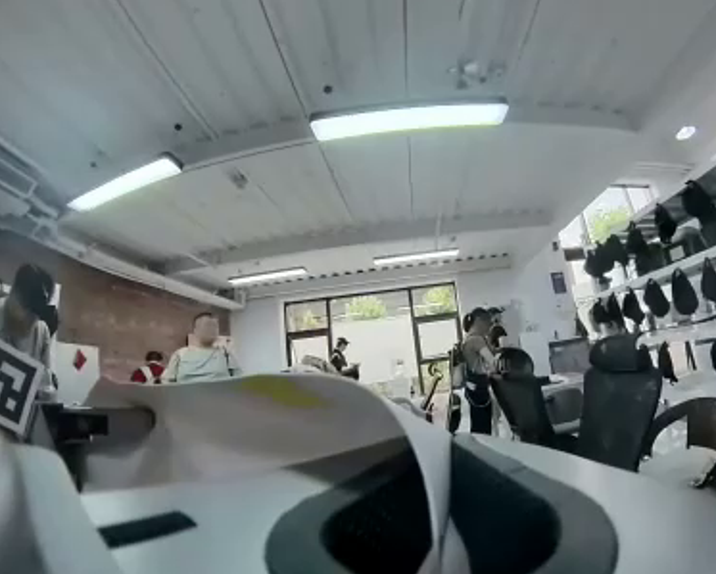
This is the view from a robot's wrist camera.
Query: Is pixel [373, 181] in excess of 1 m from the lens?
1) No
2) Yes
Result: 2
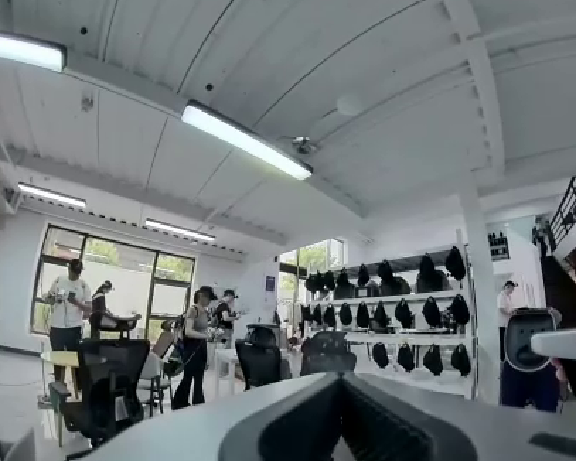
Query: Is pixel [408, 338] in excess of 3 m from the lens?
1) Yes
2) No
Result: 2
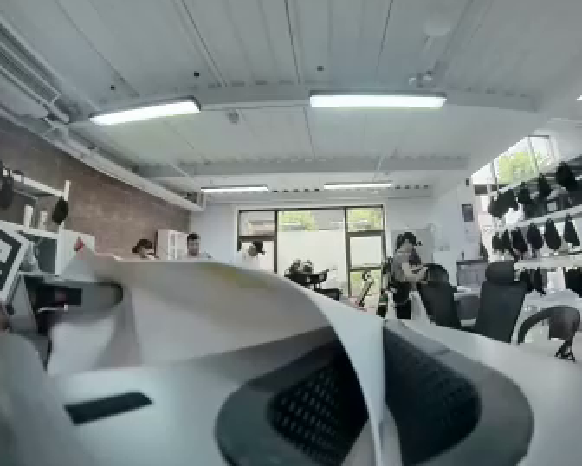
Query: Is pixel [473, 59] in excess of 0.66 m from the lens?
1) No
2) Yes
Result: 2
